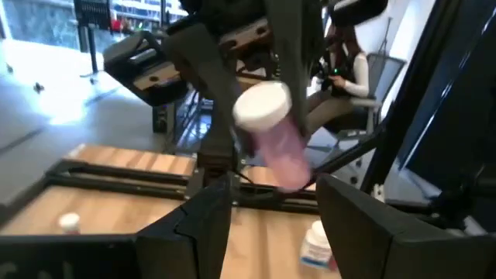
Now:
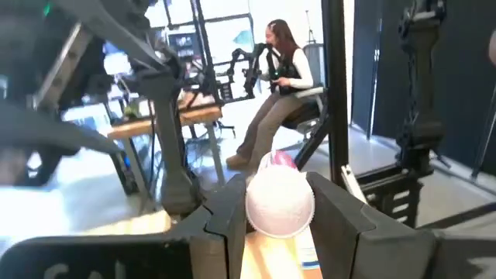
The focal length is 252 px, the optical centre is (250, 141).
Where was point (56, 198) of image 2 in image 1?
[90, 108]
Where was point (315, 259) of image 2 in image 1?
[317, 259]
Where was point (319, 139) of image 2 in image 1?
[365, 150]
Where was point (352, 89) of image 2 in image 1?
hidden
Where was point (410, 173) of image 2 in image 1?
[442, 220]
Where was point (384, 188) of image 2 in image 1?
hidden
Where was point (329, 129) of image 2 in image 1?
[379, 144]
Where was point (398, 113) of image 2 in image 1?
[443, 158]
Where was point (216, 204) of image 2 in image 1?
on the gripper
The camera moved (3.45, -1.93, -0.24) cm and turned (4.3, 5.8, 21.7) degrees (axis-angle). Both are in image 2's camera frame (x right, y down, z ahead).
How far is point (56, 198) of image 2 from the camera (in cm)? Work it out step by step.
Match in image 1: (90, 108)
Lens distortion: small
With the camera's turn undone = (90, 108) rotated by (-4.3, -5.8, -21.7) degrees = (54, 196)
Disparity in x = 54 − 56 = -2 px, too small to triangulate
Estimated depth ≈ 271.4 cm
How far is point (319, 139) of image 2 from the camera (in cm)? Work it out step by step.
Match in image 1: (365, 150)
Lens distortion: small
With the camera's turn undone = (365, 150) rotated by (-4.3, -5.8, -21.7) degrees = (335, 131)
Disparity in x = 335 − 319 = 16 px
Pixels from centre = 335 − 250 = 85 px
Depth = (focal length × move right − pixels from centre × move ahead) ÷ disparity = (252 × 3.45 − 85 × (-0.24)) ÷ 16 = (869.4 − (-20.4)) ÷ 16 = 889.8 ÷ 16 = 55.6 cm
